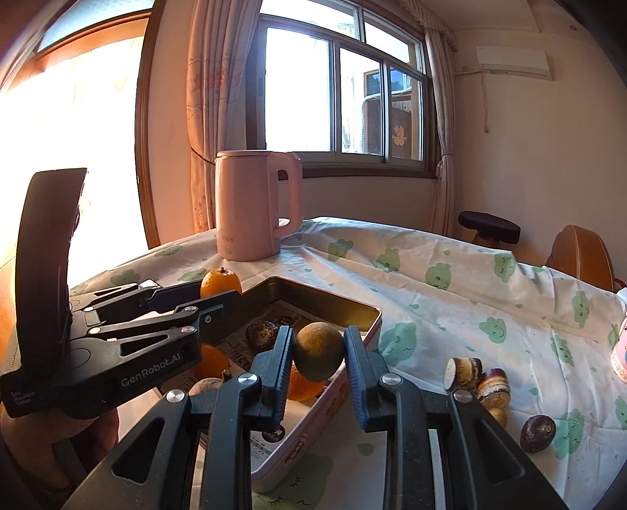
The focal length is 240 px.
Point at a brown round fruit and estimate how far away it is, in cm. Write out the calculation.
Pixel: (318, 344)
Edges: (298, 370), (338, 330)
Size in the image = sqrt((338 - 298)^2 + (370 - 330)^2) = 57 px
Actual size: about 2.7 cm
Distance from the camera = focal length * actual size / size in the image = 240 * 2.7 / 57 = 11.4 cm
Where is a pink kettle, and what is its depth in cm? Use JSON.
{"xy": [251, 232], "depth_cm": 44.4}
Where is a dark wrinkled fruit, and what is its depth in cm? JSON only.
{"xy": [262, 333], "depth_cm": 23.4}
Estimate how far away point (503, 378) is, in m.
0.15
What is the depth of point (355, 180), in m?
1.49
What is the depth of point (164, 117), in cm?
73.2
